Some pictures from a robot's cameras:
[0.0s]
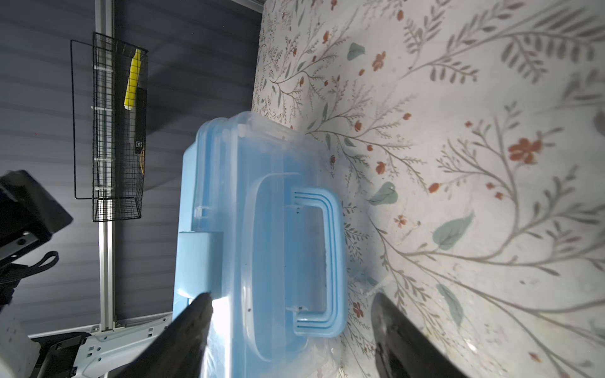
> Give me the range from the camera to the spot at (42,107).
499 mm
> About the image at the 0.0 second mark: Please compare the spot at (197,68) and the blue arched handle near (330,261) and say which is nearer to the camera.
The blue arched handle near (330,261)
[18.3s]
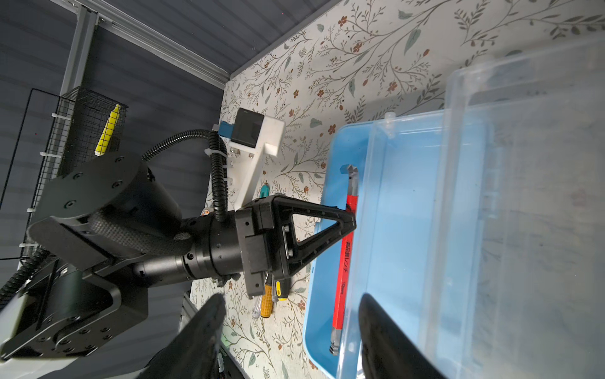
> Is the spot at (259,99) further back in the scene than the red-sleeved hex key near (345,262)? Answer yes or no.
Yes
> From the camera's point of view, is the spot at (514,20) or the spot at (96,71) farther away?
The spot at (96,71)
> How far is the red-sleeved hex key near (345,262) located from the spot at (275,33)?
579 mm
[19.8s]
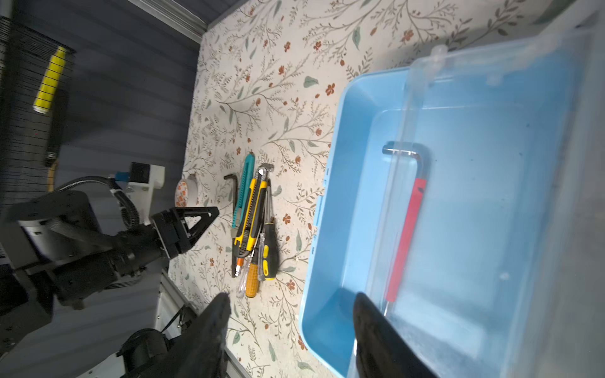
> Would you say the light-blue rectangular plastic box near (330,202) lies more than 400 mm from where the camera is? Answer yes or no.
No
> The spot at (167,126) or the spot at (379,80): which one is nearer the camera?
The spot at (379,80)
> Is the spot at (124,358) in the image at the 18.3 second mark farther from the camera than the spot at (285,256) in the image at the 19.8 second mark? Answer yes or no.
Yes
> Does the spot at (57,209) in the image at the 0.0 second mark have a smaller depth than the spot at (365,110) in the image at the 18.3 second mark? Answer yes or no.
Yes
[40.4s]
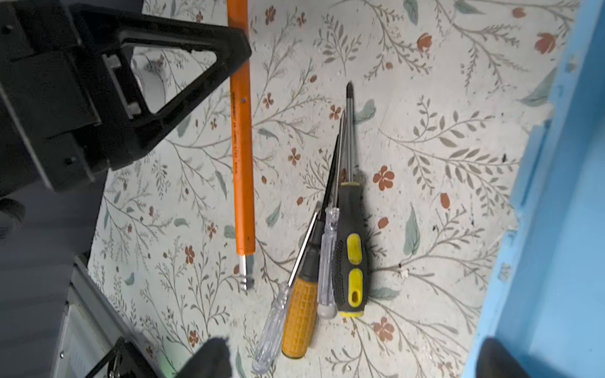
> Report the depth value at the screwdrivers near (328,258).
282 mm
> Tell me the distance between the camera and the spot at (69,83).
149 mm
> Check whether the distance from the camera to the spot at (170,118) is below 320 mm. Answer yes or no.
Yes
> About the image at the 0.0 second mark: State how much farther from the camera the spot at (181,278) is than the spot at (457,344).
40 mm
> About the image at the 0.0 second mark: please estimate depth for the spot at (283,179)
201 mm
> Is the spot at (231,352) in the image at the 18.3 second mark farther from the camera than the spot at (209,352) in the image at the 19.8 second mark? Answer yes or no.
Yes
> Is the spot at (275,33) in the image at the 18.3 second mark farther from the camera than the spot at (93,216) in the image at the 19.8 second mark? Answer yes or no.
Yes
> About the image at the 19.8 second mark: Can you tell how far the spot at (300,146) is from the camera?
349 mm
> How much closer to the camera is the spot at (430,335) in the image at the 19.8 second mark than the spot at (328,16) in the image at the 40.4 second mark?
103 mm
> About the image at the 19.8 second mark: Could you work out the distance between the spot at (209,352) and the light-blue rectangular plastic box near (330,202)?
174 mm
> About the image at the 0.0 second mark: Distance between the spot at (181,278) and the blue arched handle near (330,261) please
125 mm
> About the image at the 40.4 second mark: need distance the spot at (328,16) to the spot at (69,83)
219 mm
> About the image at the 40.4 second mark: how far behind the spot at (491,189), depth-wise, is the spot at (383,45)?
55 mm
